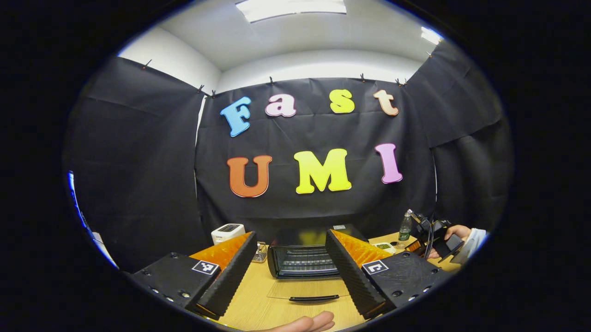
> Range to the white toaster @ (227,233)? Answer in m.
0.541 m.
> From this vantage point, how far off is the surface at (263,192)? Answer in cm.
84.1 cm.
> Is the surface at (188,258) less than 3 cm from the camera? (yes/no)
No.
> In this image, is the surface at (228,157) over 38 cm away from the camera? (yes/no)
Yes.
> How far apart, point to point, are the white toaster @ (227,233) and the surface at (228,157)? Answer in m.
0.555 m.
